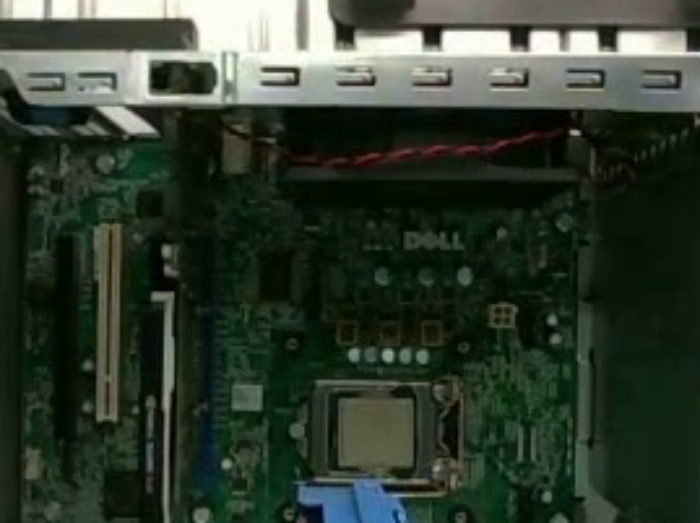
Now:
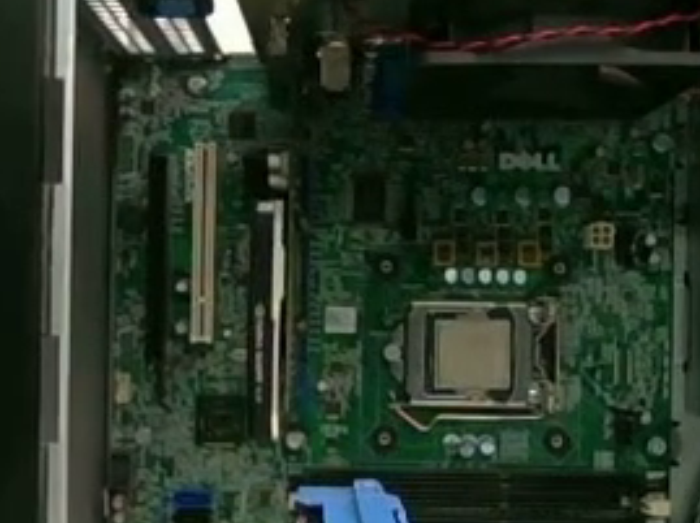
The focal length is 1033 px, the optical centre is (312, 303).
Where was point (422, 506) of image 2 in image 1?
out of view
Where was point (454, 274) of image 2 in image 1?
[357, 353]
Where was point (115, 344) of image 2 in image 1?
[26, 421]
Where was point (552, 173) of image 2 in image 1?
[457, 251]
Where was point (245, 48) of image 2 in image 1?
[149, 130]
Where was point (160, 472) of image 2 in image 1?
out of view
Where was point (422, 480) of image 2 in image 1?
out of view
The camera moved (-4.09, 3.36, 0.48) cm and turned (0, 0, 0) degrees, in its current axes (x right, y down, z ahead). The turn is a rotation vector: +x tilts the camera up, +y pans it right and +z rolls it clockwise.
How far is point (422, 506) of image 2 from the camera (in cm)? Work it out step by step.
Match in image 1: out of view, so can't triangulate
Depth: about 44.0 cm
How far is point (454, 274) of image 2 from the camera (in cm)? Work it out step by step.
Match in image 1: (357, 353)
Lens distortion: small
With the camera's turn undone = (357, 353) rotated by (0, 0, 0) degrees = (357, 353)
Parallax in x = 357 - 454 = -97 px
Pixels from centre = 357 - 312 = 45 px
Depth = (focal length * move right - pixels from centre * move ahead) / parallax = (1033 * (-4.09) - 45 * 0.48) / (-97) = (-4224.97 - 21.6) / (-97) = -4246.57 / (-97) = 43.8 cm
